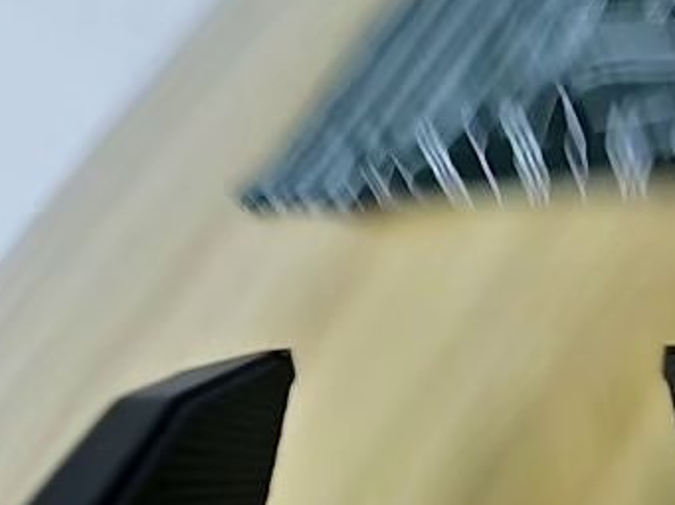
1. Depth of the spot at (476, 472) from the viewer, in millimeters? Return JSON.
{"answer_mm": 154}
2. Which lies at a shorter distance from the camera: the spot at (84, 72) or the spot at (476, 381)? Return JSON.
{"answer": "spot at (476, 381)"}
3. Depth of the spot at (107, 458) from the viewer, in millimeters? Return JSON.
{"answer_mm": 64}
